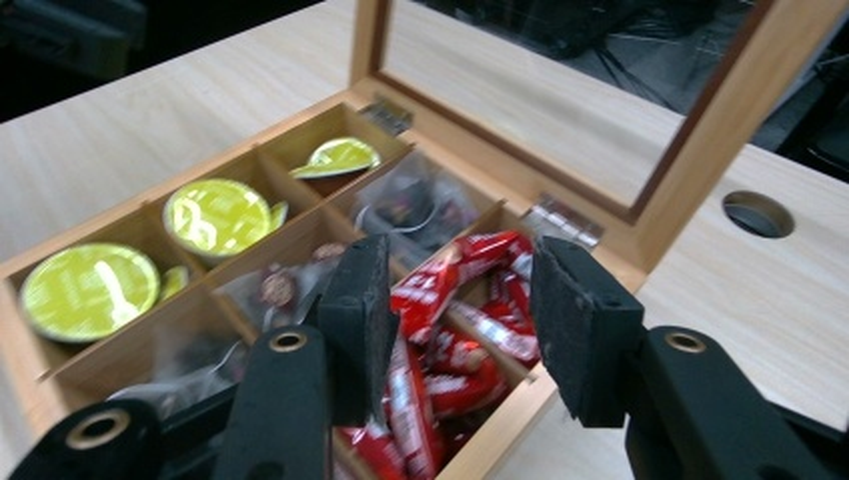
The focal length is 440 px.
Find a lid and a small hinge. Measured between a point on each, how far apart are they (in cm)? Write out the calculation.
Lid: pixel (89, 289), depth ≈ 21.1 cm
Small hinge: pixel (553, 219), depth ≈ 22.7 cm
Difference across the image ≈ 23.4 cm
Depth difference = 22.7 − 21.1 = 1.6 cm
Total distance = √(difference across the image² + depth difference²) = √(23.4² + 1.6²) = 23.5 cm
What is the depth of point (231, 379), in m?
0.205
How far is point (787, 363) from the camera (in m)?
0.254
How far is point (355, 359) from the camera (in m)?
0.071
